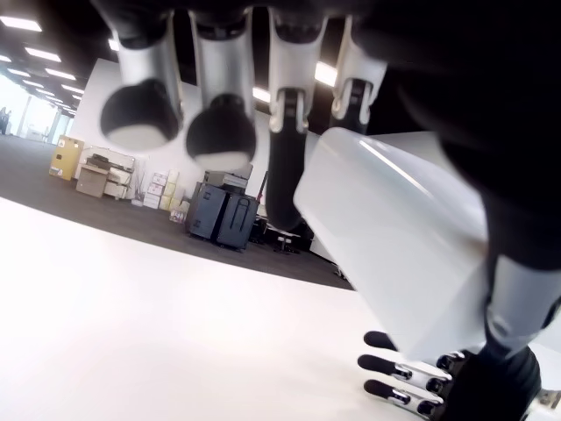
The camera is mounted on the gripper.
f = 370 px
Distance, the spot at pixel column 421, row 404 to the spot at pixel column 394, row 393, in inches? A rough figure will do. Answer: 1 in
